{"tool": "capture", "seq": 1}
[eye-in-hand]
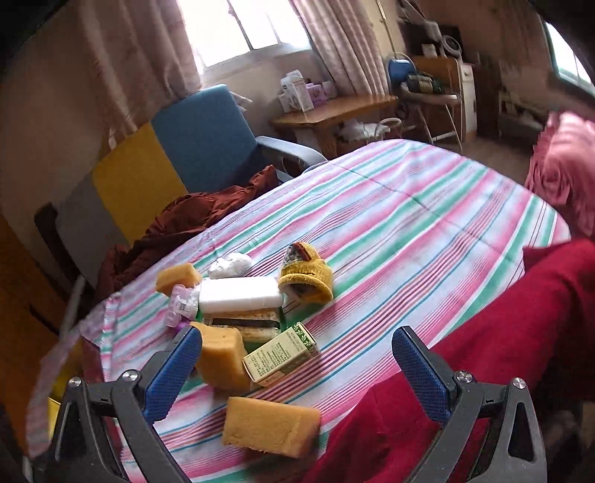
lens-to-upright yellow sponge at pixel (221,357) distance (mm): 197
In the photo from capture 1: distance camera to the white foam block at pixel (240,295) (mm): 254
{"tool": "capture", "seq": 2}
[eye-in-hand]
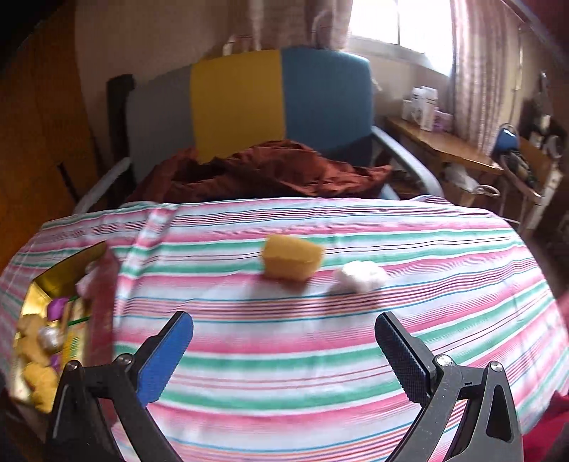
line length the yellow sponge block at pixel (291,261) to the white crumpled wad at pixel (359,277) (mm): 82
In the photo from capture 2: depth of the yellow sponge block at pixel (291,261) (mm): 251
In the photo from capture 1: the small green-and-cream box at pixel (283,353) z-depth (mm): 210
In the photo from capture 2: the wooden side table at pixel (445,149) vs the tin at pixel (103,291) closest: tin
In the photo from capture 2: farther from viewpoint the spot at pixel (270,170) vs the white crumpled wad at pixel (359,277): spot at pixel (270,170)
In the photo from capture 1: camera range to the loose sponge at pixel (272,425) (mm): 142
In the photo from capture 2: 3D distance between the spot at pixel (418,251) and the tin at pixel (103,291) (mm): 487
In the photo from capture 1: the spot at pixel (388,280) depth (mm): 263
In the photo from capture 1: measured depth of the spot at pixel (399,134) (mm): 979
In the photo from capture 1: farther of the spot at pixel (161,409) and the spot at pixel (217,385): spot at pixel (217,385)
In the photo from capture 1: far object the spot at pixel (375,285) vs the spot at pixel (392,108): spot at pixel (392,108)
